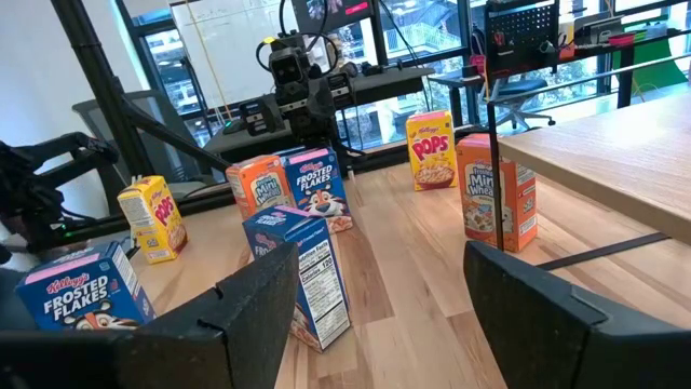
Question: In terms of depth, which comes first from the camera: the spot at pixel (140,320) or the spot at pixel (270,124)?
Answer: The spot at pixel (140,320)

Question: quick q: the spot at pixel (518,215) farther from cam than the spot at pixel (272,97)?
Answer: No

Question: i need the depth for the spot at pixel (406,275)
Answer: ~401 millimetres

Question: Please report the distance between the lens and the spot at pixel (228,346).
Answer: ~61 millimetres

